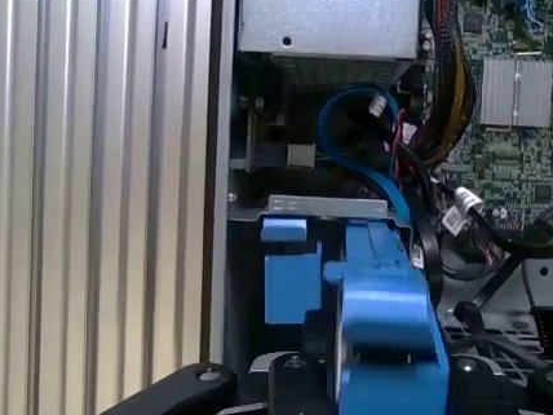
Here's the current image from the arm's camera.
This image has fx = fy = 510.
Input: The surface at <479, 60> is how far from the camera?
[1] 30cm
[2] 4cm
[3] 7cm
[4] 15cm
Output: 1
Input: In this picture, how far from the camera is the surface at <132, 332>?
[1] 117cm
[2] 79cm
[3] 54cm
[4] 36cm
Output: 4
Input: Say whether the surface at <352, 332> sits closer to the lens than the surface at <98, 160> does.
[1] No
[2] Yes
Output: 2
Input: Estimate the camera's range to the surface at <136, 197>.
[1] 36cm
[2] 21cm
Output: 1
Input: depth from camera for the surface at <128, 74>
[1] 61cm
[2] 11cm
[3] 20cm
[4] 35cm
Output: 4
Input: So how far away from us is the surface at <251, 257> in this picture?
[1] 20cm
[2] 10cm
[3] 5cm
Output: 1
Input: The surface at <132, 332> and the surface at <128, 74>: distance?
[1] 62cm
[2] 33cm
[3] 117cm
[4] 18cm
Output: 4
